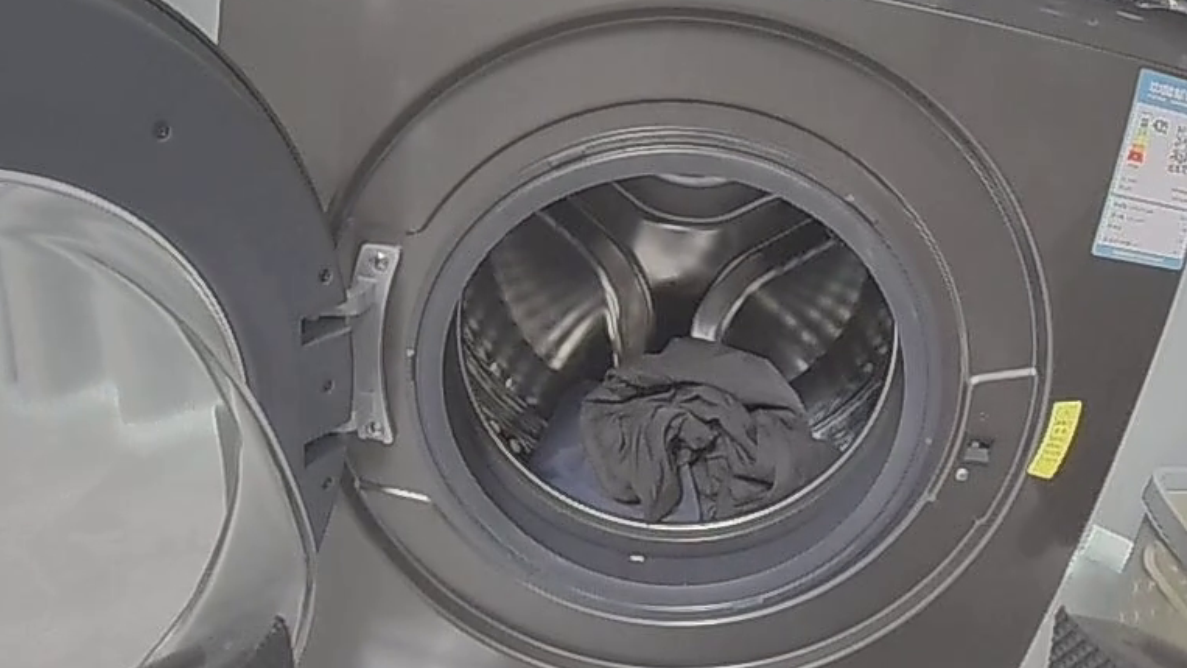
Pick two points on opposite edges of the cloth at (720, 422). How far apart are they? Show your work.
Real size ≈ 17.4 cm
Opposite edges: (594, 477), (793, 392)
Apparent size = √((793 - 594)² + (477 - 392)²) = 216 px
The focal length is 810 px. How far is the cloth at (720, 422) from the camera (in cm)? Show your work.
Distance from the camera = focal length · real size / apparent size = 810 · 17.4 / 216 = 65.2 cm
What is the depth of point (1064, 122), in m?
0.420
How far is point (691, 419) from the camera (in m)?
0.630
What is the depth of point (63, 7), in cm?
25.6
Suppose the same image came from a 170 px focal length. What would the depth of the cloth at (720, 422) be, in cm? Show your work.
Distance from the camera = focal length · real size / apparent size = 170 · 17.4 / 216 = 13.7 cm
